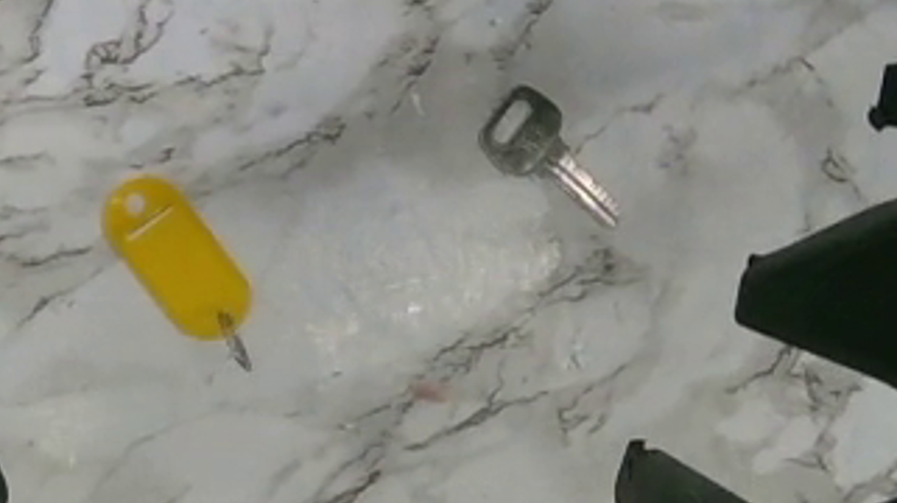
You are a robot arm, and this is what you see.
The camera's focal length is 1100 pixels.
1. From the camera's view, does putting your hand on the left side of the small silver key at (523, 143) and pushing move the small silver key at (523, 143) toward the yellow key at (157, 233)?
no
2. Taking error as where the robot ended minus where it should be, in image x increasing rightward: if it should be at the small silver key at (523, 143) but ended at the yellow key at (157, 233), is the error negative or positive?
negative
